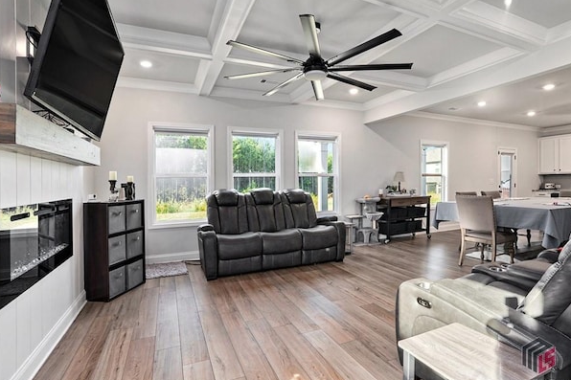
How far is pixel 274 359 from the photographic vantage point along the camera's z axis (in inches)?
82.7

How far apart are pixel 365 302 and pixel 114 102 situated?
442cm

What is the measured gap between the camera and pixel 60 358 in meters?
2.18

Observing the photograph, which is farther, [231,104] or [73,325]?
[231,104]

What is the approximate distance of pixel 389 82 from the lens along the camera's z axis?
14.9 feet

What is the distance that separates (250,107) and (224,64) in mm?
1363

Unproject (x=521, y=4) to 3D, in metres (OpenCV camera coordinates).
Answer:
(2.18, -1.72, 2.77)

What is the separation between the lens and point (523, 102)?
19.0 ft

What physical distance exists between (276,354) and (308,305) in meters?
0.89

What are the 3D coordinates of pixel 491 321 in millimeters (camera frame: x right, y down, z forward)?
(918, 586, 1326)

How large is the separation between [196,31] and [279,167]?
109 inches

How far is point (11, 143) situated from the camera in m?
1.51

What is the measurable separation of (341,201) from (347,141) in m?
1.25

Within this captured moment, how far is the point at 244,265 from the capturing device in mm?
4051

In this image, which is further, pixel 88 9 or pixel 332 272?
pixel 332 272

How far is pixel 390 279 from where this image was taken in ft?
12.3

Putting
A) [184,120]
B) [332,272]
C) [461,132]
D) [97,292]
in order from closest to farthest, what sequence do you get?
[97,292]
[332,272]
[184,120]
[461,132]

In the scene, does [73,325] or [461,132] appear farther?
[461,132]

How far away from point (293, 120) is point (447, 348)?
16.3ft

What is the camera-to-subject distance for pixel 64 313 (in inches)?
103

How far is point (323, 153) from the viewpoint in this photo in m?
6.16

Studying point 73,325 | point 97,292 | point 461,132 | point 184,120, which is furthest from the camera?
point 461,132

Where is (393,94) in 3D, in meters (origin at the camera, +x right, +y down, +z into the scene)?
(1.97, -1.75, 5.52)
